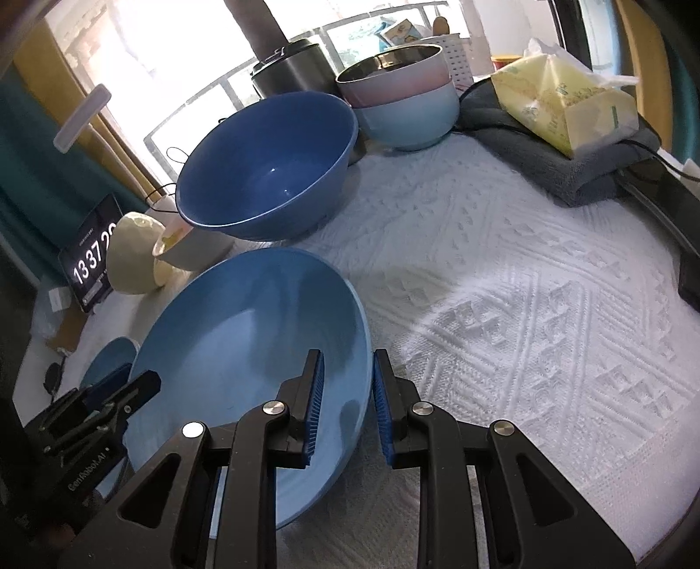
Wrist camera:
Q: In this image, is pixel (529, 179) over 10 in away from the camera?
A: No
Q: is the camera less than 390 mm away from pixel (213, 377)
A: Yes
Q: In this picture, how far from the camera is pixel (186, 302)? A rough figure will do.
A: The depth is 19 cm.
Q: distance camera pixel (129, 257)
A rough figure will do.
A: I'd say 25 cm.
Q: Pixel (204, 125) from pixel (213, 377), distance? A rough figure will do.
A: Around 206 cm, point to point.
